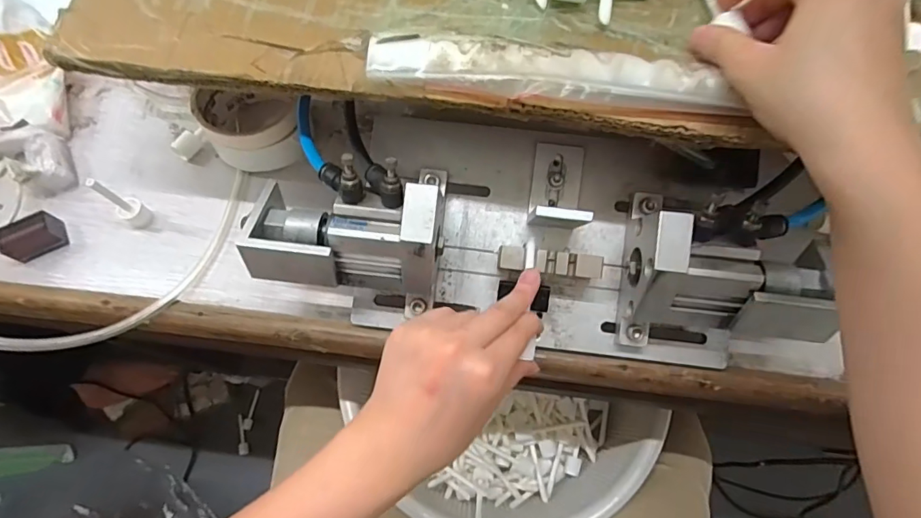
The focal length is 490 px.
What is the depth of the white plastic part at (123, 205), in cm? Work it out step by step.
Edge pixels: (86, 178), (150, 224)
True size ~ 6.2 cm
Size in pixels = sqrt((150 - 86)**2 + (224 - 178)**2) = 79 px
Distance from the camera = focal length * true size / size in pixels = 490 * 6.2 / 79 = 38.5 cm
